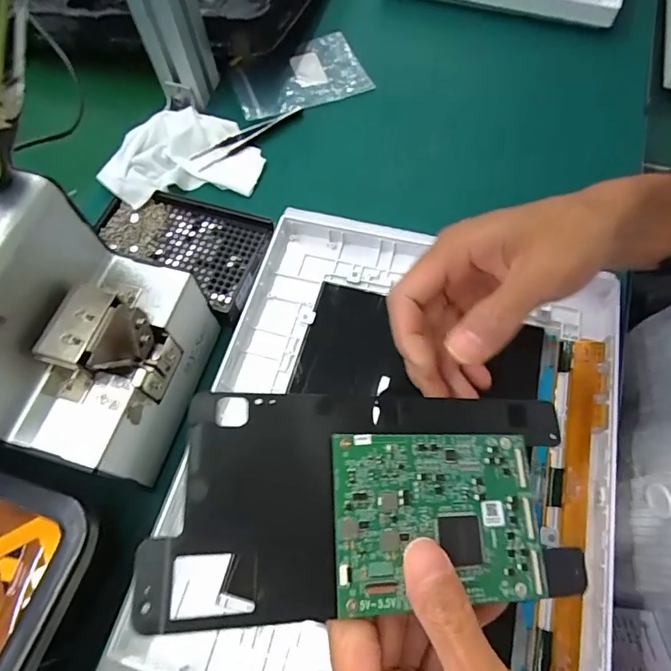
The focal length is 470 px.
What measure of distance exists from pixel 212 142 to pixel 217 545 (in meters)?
0.363

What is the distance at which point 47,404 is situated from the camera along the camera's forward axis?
255 mm

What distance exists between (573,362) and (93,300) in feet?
0.993

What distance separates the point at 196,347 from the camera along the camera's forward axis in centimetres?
32.2

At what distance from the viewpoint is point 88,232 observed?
27.4 centimetres

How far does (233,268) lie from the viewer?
1.211ft

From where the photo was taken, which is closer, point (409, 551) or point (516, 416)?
point (409, 551)

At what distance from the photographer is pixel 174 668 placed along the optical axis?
0.258 meters

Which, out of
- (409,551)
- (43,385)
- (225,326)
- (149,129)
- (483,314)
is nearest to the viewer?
(409,551)

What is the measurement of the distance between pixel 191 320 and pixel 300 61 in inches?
13.00

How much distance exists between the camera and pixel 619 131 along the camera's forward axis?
638mm

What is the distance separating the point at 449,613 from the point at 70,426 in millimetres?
206

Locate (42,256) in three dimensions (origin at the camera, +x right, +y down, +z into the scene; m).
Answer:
(-0.158, -0.042, 0.256)

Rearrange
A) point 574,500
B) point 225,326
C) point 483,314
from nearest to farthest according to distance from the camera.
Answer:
1. point 483,314
2. point 574,500
3. point 225,326

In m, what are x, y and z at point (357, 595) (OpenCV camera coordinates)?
(0.009, 0.102, 0.187)

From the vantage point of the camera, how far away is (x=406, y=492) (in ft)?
0.671

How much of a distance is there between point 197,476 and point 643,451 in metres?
0.277

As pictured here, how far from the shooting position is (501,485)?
0.713 feet

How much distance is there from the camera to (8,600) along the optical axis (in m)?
0.279

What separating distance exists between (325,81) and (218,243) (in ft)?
0.745

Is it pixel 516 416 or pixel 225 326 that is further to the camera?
pixel 225 326

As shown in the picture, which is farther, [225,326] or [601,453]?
[225,326]

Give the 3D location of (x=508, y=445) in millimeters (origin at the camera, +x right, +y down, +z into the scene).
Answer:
(82, 52, 225)
